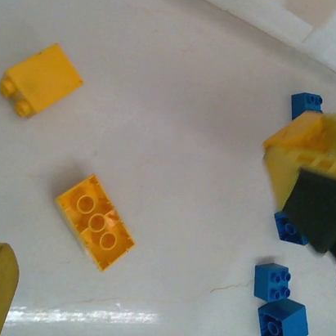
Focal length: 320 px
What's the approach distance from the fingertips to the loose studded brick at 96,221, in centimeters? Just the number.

11.0

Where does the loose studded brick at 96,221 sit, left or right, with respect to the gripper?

left

